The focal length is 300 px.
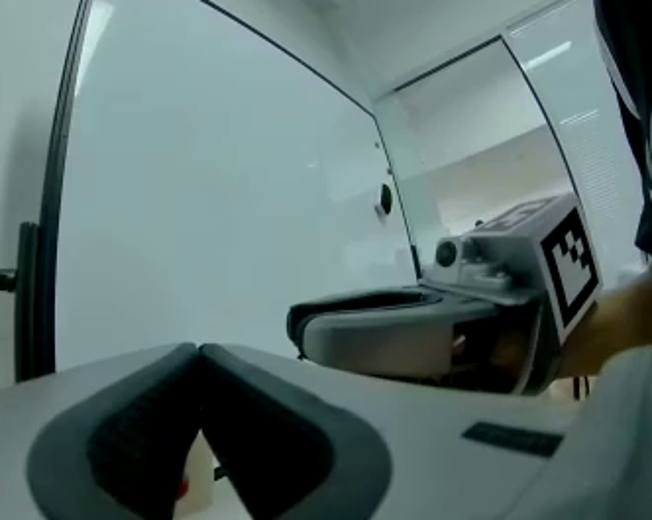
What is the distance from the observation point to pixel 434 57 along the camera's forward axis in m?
1.929

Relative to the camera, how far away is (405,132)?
1.930 metres

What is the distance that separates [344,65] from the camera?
2.219 metres

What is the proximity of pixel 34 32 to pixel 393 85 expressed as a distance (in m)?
2.280

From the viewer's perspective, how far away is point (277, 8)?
1.498 metres

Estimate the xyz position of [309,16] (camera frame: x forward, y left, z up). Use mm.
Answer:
(1931, -18, 1905)

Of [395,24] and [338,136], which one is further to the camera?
[395,24]

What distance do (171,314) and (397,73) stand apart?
7.855ft

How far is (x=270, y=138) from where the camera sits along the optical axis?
552 millimetres

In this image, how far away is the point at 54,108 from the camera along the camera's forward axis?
0.402 metres

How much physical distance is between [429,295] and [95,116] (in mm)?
386

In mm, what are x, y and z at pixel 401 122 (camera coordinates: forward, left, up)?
(1957, -555, 891)

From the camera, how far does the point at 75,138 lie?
8.97 inches

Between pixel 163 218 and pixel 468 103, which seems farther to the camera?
pixel 468 103

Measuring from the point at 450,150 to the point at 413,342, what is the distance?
3660 millimetres

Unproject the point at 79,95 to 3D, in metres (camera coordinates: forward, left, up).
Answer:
(0.230, 0.281, 0.194)

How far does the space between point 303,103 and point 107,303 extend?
666 millimetres

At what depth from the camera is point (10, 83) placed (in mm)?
308

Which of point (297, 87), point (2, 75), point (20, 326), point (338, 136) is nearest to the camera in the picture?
point (20, 326)

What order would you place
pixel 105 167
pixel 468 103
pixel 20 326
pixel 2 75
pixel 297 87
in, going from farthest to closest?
pixel 468 103, pixel 297 87, pixel 2 75, pixel 105 167, pixel 20 326

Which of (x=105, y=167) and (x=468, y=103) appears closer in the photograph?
(x=105, y=167)

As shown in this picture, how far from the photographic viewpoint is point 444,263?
219mm

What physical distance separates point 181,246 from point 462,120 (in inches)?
141.91
